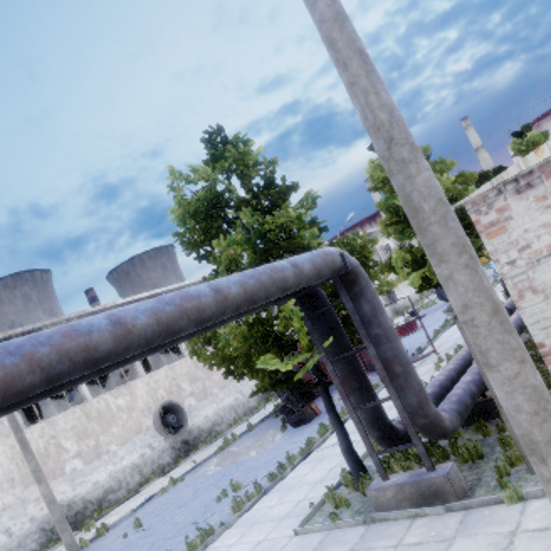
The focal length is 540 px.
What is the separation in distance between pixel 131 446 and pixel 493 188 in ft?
74.5

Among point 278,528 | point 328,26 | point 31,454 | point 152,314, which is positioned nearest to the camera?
point 328,26

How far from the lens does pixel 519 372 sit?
17.0ft

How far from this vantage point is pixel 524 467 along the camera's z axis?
33.9 ft

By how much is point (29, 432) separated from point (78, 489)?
3.66 metres

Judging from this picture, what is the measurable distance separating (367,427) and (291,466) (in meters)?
6.68

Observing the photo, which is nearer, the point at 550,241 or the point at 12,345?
the point at 12,345

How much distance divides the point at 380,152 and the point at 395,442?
7.77 meters

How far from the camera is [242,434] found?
28.9 meters

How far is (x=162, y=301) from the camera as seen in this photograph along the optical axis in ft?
21.5

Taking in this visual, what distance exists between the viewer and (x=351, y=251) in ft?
44.6

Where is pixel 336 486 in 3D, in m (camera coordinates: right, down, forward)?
(1.52, 5.45, 13.51)

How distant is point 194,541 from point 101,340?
33.0ft

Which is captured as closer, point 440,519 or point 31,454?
point 440,519

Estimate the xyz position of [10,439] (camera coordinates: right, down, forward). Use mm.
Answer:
(-12195, 7534, 22678)

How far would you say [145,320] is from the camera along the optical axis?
612cm

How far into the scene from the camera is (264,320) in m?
12.0

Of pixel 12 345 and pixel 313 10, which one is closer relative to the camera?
pixel 12 345

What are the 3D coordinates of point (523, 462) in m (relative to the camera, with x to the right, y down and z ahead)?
(4.63, 3.62, 10.49)

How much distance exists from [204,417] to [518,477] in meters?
24.6

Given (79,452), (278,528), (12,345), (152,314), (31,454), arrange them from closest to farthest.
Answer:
(12,345) → (152,314) → (278,528) → (31,454) → (79,452)

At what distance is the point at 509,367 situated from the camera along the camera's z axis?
519 cm

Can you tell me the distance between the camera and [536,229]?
11.3 metres
